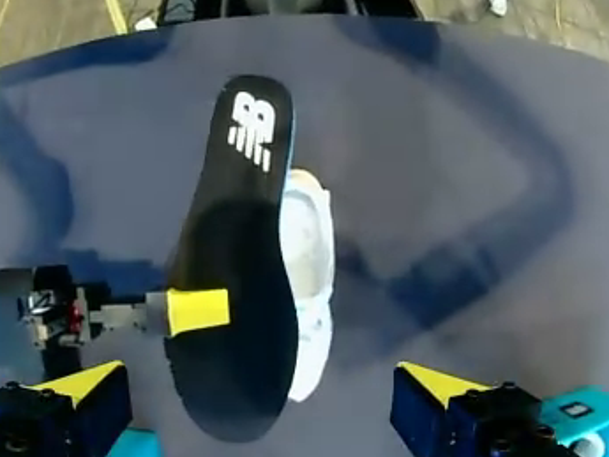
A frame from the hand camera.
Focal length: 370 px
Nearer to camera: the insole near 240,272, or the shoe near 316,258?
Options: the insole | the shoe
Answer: the insole
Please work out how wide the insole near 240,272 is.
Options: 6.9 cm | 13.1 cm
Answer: 6.9 cm
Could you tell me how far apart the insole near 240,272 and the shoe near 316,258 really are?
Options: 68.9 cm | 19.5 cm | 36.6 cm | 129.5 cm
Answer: 19.5 cm
